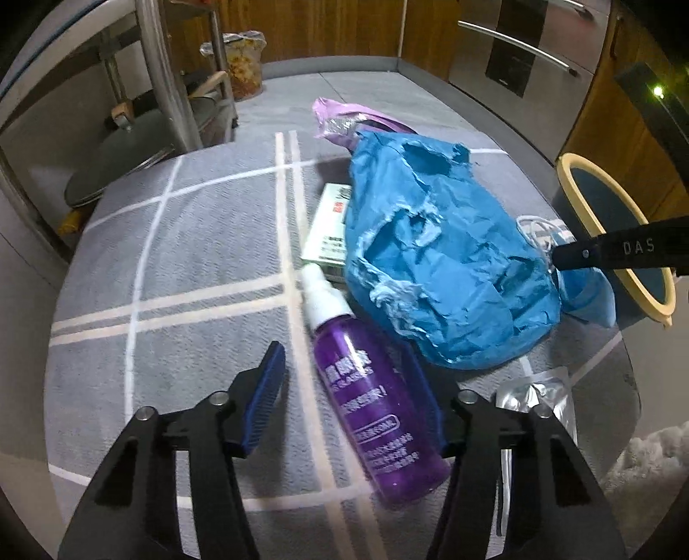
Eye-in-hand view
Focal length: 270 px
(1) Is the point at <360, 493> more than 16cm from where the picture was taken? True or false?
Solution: False
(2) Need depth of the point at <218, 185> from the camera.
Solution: 20.7cm
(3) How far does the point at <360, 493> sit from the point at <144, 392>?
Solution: 13.4cm
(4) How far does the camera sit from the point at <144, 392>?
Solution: 11.6cm
